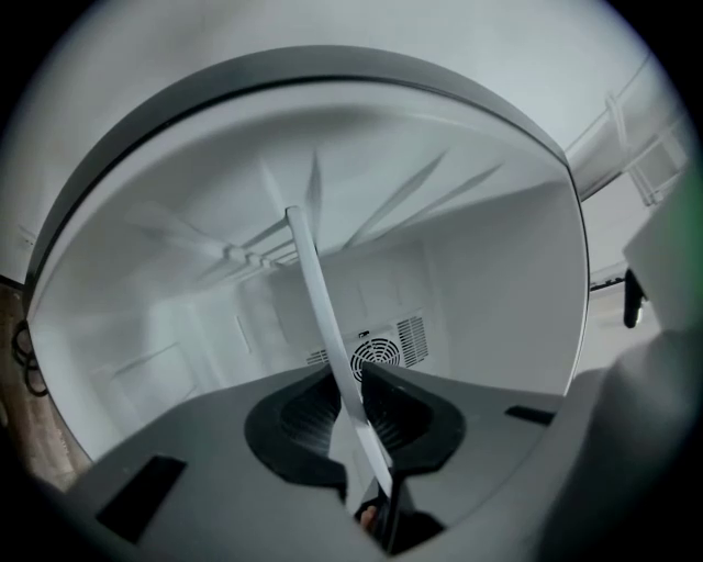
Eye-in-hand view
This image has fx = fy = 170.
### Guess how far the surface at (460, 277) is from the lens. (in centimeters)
20.7 cm.

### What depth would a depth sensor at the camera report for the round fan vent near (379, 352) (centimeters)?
24.6 cm.

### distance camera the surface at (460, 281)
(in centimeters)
20.9 cm.

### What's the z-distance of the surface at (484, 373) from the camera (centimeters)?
19.5 cm.

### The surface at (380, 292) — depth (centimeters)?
24.5 cm.

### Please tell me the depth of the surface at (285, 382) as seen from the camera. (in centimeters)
7.1 cm.

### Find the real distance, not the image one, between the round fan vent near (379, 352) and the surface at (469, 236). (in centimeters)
20.7 cm.

